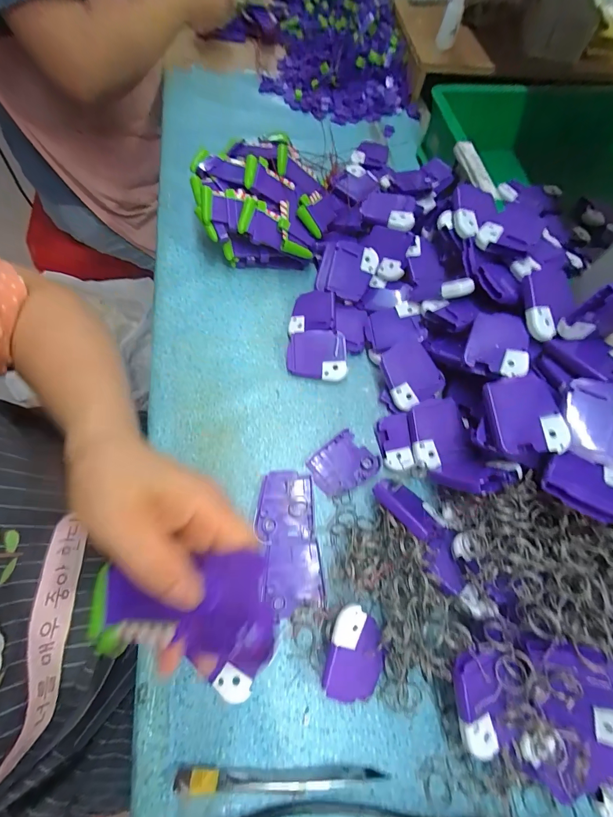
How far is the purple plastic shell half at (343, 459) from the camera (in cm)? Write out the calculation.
Opposite edges: (317, 486), (365, 447)
Real span across the line of sight ≈ 6.0 cm
Apparent span = sqrt((365 - 317)^2 + (486 - 447)^2) = 62 px
Focal length ≈ 350 px
Depth = focal length * real span / apparent span = 350 * 6.0 / 62 = 33.9 cm
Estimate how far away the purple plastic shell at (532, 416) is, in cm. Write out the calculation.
Opposite edges: (502, 378), (521, 461)
Real span across the line of sight ≈ 6.5 cm
Apparent span = sqrt((521 - 502)^2 + (461 - 378)^2) = 85 px
Depth = focal length * real span / apparent span = 350 * 6.5 / 85 = 26.8 cm
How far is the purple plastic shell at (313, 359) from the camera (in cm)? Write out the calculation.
Opposite edges: (286, 357), (347, 356)
Real span across the line of sight ≈ 6.5 cm
Apparent span = sqrt((347 - 286)^2 + (357 - 356)^2) = 61 px
Depth = focal length * real span / apparent span = 350 * 6.5 / 61 = 37.3 cm
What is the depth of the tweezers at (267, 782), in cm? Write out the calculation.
Opposite edges: (174, 777), (388, 777)
Real span across the line of sight ≈ 14.5 cm
Apparent span = 388 - 174 = 214 px
Depth = focal length * real span / apparent span = 350 * 14.5 / 214 = 23.7 cm
